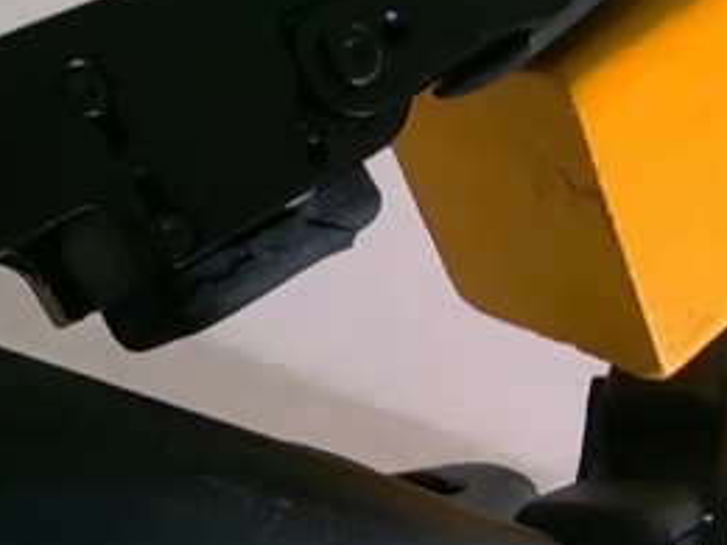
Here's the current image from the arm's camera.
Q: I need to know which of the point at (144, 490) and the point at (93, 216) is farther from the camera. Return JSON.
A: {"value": "point at (93, 216)"}
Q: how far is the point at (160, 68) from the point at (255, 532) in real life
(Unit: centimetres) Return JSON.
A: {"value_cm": 3.7}
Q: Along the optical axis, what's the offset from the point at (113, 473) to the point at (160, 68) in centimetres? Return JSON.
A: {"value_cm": 2.2}
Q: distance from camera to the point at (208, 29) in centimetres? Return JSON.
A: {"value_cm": 8.6}
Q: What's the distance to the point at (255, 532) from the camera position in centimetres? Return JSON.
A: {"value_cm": 6.7}
